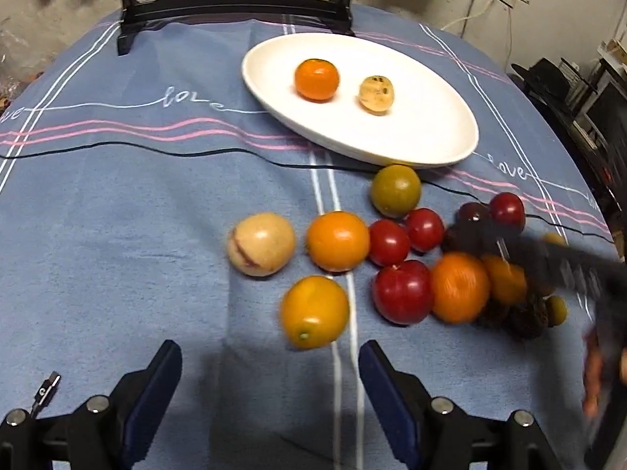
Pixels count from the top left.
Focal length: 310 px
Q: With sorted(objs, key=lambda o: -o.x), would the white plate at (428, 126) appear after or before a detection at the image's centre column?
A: before
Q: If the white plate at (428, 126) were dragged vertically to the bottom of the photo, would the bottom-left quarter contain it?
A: no
